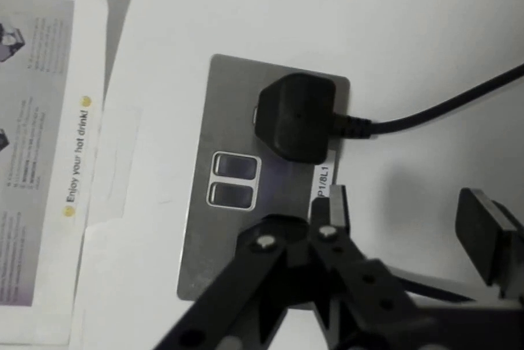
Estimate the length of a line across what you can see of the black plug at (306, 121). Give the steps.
Real span ≈ 4.7 cm
Opposite edges: (274, 151), (335, 95)
Span in pixels = √((335 − 274)² + (151 − 95)²) = 83 px
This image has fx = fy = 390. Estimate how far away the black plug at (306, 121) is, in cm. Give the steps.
Distance from the camera = focal length × real span ÷ span in pixels = 390 × 4.7 ÷ 83 = 22.1 cm
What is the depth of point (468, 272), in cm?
26.8
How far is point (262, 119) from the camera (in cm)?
22.6
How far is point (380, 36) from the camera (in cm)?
25.6
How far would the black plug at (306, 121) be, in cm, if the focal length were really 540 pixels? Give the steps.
Distance from the camera = focal length × real span ÷ span in pixels = 540 × 4.7 ÷ 83 = 30.6 cm
